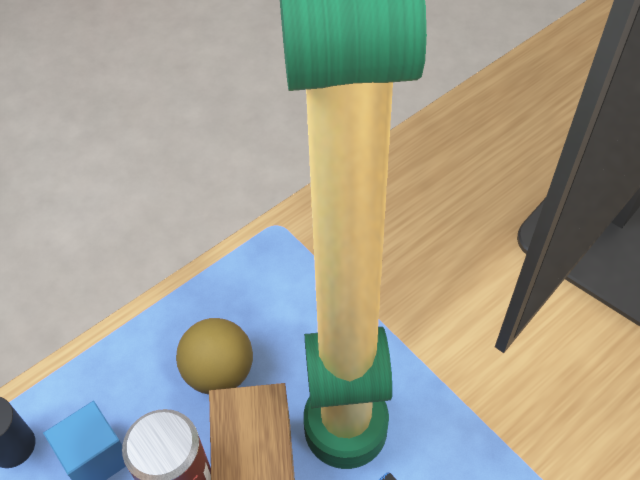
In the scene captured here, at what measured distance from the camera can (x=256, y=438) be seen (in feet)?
2.041

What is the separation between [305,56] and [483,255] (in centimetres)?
50.3

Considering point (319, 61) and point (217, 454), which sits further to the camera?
point (217, 454)

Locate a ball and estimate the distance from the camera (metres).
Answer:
(214, 355), 0.677 metres

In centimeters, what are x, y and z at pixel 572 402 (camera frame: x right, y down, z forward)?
(22.2, 14.3, 71.6)

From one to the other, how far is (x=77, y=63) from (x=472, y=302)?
1519mm

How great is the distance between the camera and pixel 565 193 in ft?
1.418

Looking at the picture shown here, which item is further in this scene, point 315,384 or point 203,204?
point 203,204

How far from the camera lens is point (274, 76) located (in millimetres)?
1967

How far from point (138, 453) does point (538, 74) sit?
0.642 meters

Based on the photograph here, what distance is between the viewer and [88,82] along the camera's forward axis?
1.966 m

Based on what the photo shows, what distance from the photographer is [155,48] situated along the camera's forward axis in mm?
2030

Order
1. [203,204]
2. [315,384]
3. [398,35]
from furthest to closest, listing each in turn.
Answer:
1. [203,204]
2. [315,384]
3. [398,35]

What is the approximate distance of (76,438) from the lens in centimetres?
65.0

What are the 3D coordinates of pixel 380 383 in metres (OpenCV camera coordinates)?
(0.043, 0.102, 0.579)

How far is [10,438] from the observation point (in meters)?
0.657

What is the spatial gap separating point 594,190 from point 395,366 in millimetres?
299

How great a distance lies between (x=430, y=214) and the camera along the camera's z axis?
2.742 ft
